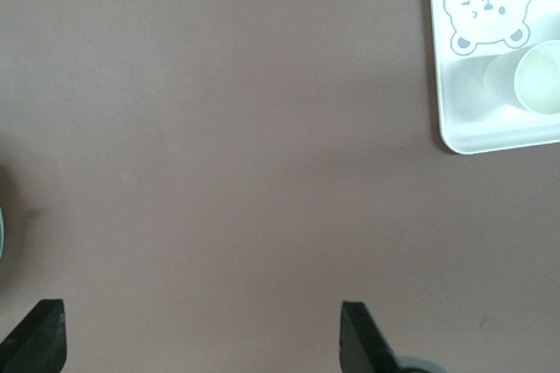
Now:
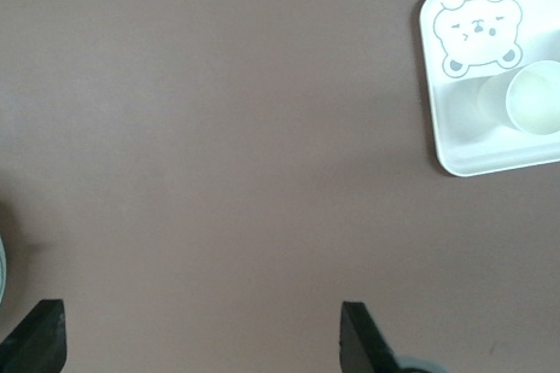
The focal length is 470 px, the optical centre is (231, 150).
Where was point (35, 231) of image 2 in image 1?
[34, 196]
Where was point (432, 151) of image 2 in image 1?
[436, 128]
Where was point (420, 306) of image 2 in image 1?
[415, 280]
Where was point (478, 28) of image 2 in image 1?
[488, 6]
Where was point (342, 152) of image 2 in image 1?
[346, 126]
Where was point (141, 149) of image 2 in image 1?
[144, 116]
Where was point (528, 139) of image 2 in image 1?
[529, 119]
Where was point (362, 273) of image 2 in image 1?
[360, 246]
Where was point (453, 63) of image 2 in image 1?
[461, 40]
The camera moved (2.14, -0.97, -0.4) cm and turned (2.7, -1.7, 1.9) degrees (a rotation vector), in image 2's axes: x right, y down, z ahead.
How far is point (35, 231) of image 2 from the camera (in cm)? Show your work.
Same point in image 1: (34, 196)
Lens distortion: small
Without the rotation = (34, 196) rotated by (-2.7, 1.7, -1.9) degrees = (51, 224)
Shift in x = 51 - 35 = 16 px
Pixels from centre = 51 - 231 = -180 px
Depth = (focal length × move right - pixels from centre × move ahead) / shift = (470 × 2.14 - (-180) × (-0.4)) / 16 = (1005.8 - 72) / 16 = 933.8 / 16 = 58.4 cm
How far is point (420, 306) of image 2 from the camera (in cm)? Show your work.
Same point in image 1: (415, 280)
Lens distortion: small
Without the rotation = (415, 280) rotated by (-2.7, 1.7, -1.9) degrees = (439, 299)
Shift in x = 439 - 420 = 19 px
Pixels from centre = 439 - 231 = 208 px
Depth = (focal length × move right - pixels from centre × move ahead) / shift = (470 × 2.14 - 208 × (-0.4)) / 19 = (1005.8 - (-83.2)) / 19 = 1089 / 19 = 57.3 cm
